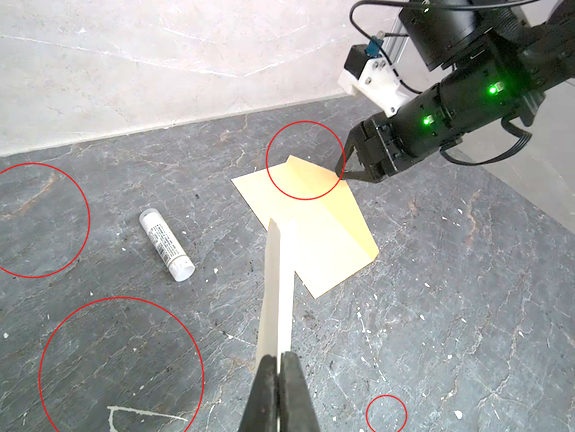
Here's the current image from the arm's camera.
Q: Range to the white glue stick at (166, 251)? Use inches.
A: approx. 12.8 inches
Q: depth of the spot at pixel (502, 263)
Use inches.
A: approx. 18.1 inches
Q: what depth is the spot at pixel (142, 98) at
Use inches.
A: approx. 18.9 inches
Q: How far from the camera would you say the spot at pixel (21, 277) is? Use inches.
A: approx. 11.7 inches
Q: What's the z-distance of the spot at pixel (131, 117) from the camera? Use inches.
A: approx. 19.2 inches
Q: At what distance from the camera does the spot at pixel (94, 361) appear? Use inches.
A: approx. 10.5 inches
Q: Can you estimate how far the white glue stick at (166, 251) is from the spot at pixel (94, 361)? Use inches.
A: approx. 4.6 inches
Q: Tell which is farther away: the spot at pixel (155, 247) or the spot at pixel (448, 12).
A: the spot at pixel (155, 247)
